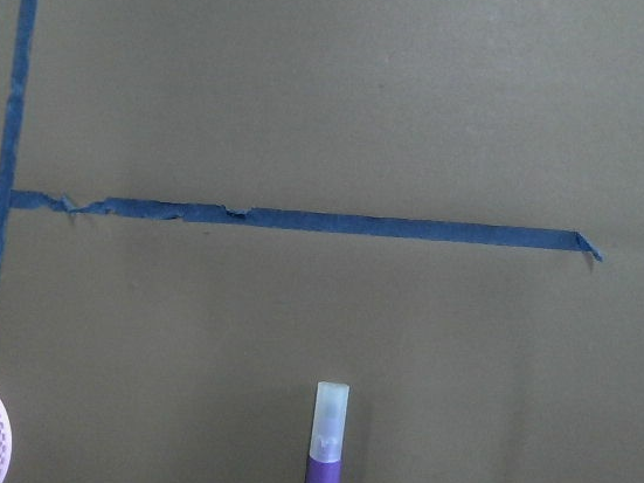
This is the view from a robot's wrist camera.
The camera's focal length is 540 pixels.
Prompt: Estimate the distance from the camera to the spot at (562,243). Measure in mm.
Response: 270 millimeters

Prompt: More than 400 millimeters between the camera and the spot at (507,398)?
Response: No

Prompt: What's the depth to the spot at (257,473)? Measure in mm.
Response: 274 millimeters

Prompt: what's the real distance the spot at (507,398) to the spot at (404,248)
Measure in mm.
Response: 90 millimeters

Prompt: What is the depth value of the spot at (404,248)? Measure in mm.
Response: 278 millimeters

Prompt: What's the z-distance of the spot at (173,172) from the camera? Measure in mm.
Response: 294 millimeters

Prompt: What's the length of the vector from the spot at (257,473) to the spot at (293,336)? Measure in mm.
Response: 71 millimeters

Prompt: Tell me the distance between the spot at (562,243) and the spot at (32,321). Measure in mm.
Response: 281 millimeters

